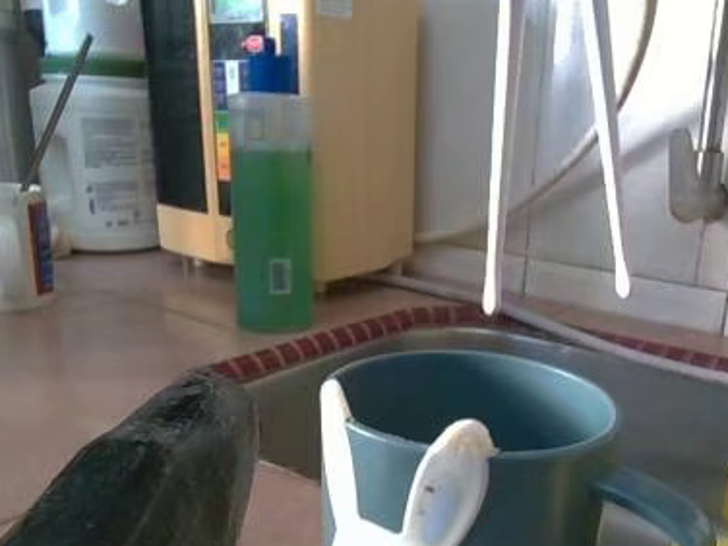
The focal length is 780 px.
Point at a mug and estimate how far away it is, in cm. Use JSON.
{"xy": [473, 467], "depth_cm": 17.8}
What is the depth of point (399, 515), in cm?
18.7
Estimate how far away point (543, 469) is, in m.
0.182
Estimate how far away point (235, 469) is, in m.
0.091
